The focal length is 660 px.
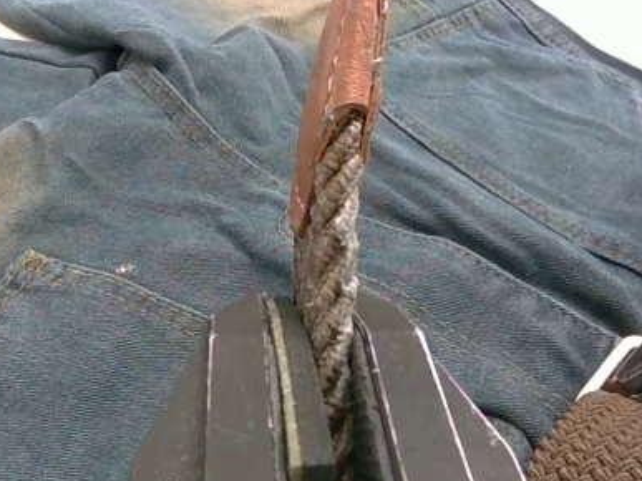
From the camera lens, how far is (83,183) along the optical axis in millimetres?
277

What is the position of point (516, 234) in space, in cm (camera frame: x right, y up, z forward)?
(8.1, 0.2, 28.0)

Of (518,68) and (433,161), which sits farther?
(518,68)

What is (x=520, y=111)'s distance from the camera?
14.35 inches

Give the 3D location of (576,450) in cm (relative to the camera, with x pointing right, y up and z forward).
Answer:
(6.8, -5.6, 17.5)

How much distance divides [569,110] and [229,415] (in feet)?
1.151

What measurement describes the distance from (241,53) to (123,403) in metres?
0.202

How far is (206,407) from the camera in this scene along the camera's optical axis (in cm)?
6.6

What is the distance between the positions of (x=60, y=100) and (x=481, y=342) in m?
0.229

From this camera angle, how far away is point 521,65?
1.316 feet

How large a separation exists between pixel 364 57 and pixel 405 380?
41 millimetres

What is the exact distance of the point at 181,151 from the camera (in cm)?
30.2

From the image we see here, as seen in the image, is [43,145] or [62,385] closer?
[62,385]

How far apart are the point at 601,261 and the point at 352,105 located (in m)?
0.227

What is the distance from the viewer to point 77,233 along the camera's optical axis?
26.3 centimetres

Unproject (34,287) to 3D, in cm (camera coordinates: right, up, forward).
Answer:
(-10.9, -1.8, 23.8)

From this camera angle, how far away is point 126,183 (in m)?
0.286

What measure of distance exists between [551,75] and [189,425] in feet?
1.248

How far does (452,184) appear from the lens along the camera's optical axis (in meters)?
0.304

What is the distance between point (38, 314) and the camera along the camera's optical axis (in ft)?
0.751

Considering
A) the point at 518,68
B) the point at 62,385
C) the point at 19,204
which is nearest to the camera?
the point at 62,385

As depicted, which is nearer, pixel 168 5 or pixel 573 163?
pixel 573 163

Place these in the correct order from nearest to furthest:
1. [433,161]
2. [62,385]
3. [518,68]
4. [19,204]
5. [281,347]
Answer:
[281,347] → [62,385] → [19,204] → [433,161] → [518,68]
